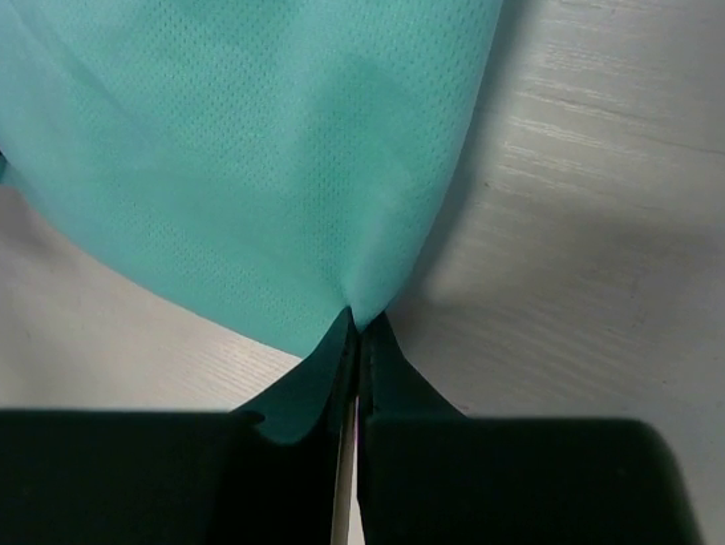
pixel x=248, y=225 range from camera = 14.8 centimetres.
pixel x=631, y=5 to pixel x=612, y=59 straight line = 0.9 centimetres.
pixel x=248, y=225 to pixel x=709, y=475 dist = 13.2 centimetres.
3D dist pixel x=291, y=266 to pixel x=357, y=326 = 3.0 centimetres.
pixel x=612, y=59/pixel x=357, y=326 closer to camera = Pixel x=612, y=59.
